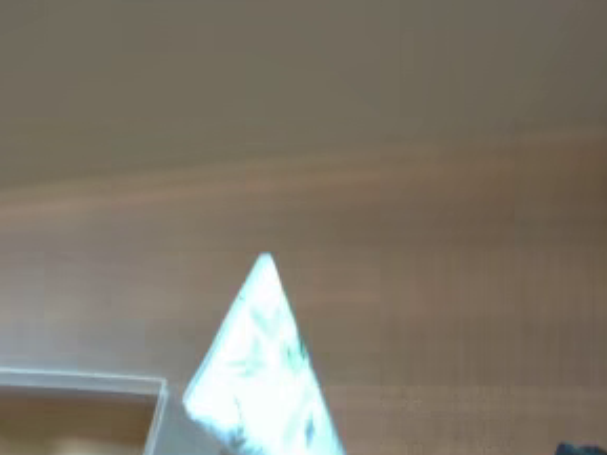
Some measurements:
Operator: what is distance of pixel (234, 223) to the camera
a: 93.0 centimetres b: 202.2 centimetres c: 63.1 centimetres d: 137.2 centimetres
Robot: c
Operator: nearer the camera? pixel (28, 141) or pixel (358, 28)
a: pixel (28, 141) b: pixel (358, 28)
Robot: b
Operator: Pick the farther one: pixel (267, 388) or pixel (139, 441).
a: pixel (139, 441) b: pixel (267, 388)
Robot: a
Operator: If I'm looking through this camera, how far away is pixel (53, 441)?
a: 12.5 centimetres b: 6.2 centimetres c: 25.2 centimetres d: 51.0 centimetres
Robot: d
